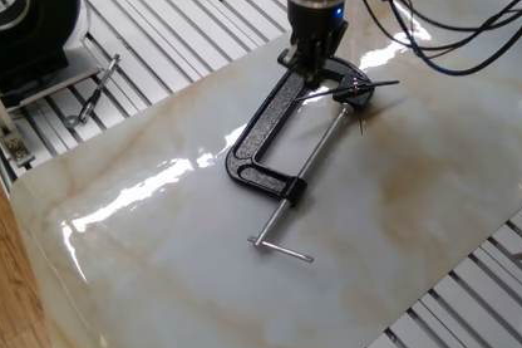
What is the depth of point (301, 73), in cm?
78.3
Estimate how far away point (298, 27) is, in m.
0.734
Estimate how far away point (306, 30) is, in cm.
73.2
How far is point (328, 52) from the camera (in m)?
0.801
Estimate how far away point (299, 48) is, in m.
0.754
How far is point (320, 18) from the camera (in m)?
0.717
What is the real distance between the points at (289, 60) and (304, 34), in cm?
3.9
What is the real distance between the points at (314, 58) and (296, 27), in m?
0.061
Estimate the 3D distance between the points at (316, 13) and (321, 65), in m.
0.118
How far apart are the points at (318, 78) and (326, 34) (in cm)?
7.9
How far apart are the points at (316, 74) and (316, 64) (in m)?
0.022
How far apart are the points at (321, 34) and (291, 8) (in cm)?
6.7
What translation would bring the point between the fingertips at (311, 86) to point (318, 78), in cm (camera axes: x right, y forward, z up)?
0.9, -1.9, 0.9
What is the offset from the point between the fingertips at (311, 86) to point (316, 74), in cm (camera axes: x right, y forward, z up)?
0.7, -3.0, 1.3
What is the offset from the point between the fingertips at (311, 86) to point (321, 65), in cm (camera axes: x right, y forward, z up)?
1.4, -3.5, 2.5
